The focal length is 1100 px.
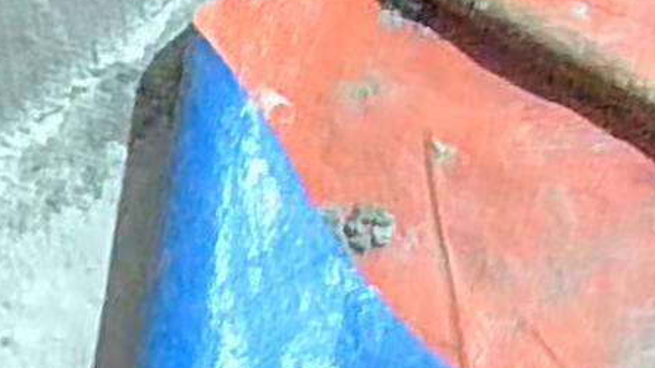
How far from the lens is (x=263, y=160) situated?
64.4 cm

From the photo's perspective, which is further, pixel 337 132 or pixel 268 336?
pixel 337 132

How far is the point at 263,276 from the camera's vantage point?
0.611 meters

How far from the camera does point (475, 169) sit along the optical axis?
679mm

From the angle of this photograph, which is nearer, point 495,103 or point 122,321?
point 122,321

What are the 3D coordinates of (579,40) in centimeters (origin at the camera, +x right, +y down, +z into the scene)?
(15.9, -9.1, 69.8)

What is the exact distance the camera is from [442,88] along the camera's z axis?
71.5 centimetres

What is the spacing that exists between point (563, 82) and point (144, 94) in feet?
0.885

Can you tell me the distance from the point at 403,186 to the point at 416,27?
0.410ft

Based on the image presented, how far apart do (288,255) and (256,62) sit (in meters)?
0.156

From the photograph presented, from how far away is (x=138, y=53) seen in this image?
720 millimetres

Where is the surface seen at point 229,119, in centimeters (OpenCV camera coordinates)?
(-5.7, -3.8, 64.3)

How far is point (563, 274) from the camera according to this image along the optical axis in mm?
652

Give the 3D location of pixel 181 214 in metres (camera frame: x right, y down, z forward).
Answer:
(-0.082, 0.017, 0.614)

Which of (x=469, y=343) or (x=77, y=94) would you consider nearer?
(x=469, y=343)

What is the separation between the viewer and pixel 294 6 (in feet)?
2.421

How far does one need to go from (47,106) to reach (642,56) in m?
0.387

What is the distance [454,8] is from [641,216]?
7.17 inches

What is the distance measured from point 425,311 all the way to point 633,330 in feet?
0.390

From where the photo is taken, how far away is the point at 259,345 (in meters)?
0.592

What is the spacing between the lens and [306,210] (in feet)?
2.112
